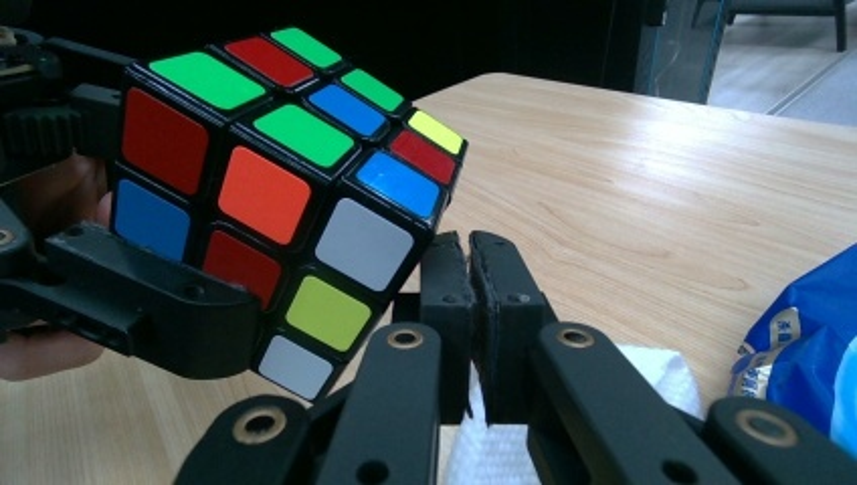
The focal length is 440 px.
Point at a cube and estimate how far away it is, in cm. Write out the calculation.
Location: (273, 190)
Endpoints: (122, 92), (400, 282)
Size in pixels = √((400 - 122)² + (282 - 92)²) = 337 px
True size ≈ 6.5 cm
Distance from the camera = focal length · true size / size in pixels = 440 · 6.5 / 337 = 8.5 cm
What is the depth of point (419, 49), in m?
1.27
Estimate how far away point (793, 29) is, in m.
2.73
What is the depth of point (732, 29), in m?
2.90
